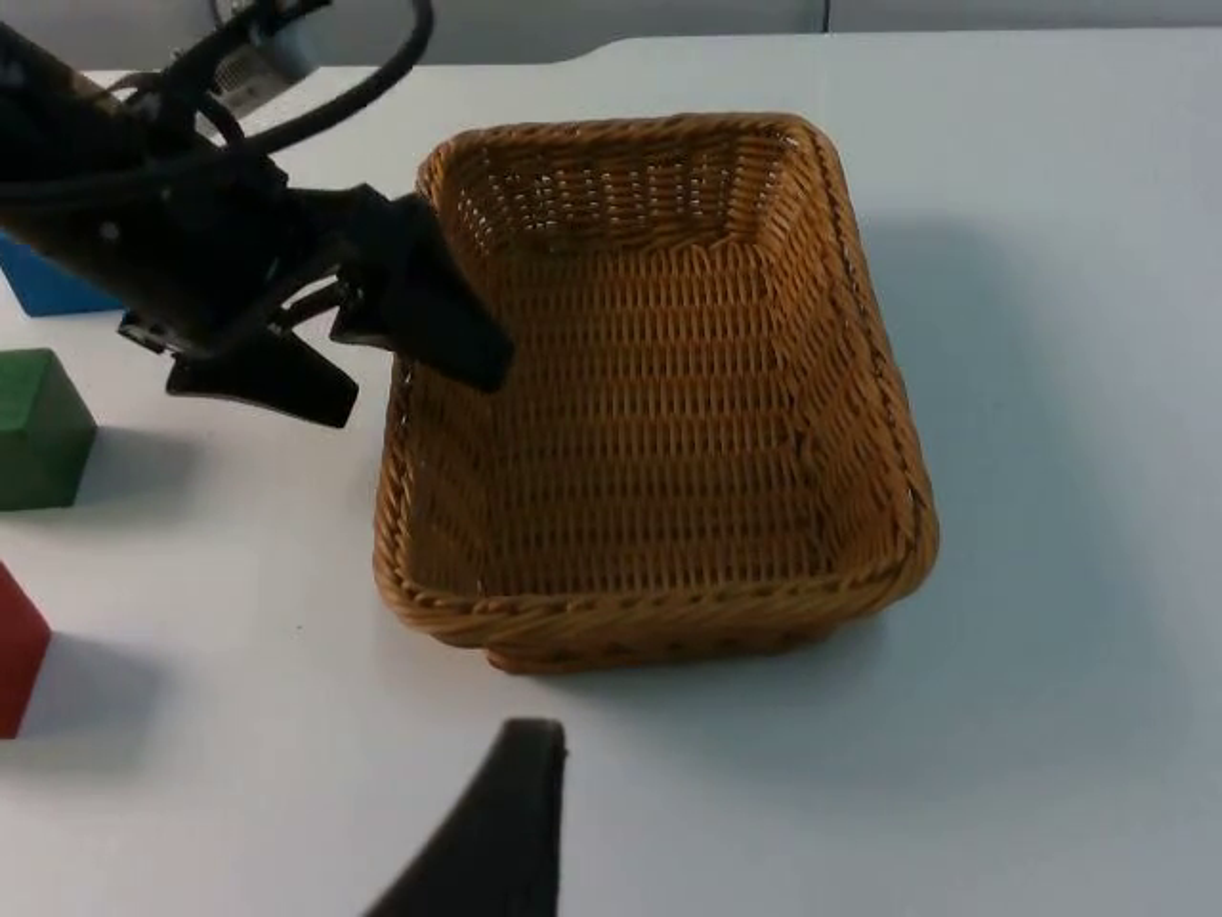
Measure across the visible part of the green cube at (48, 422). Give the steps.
Actual size: about 6.8 cm
Opposite edges: (48, 350), (48, 507)
Size in the image = 507 - 350 = 157 px
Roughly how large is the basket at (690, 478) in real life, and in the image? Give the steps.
Actual size: about 19.8 cm
Opposite edges: (390, 408), (899, 376)
Size in the image = sqrt((899 - 390)^2 + (408 - 376)^2) = 510 px
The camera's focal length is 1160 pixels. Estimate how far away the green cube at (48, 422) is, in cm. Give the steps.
Distance = focal length * actual size / size in the image = 1160 * 6.8 / 157 = 50.2 cm
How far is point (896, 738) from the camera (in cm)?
42.7
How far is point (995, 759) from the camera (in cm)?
42.0
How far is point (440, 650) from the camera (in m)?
0.46
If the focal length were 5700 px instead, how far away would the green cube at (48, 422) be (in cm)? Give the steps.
Distance = focal length * actual size / size in the image = 5700 * 6.8 / 157 = 246.9 cm
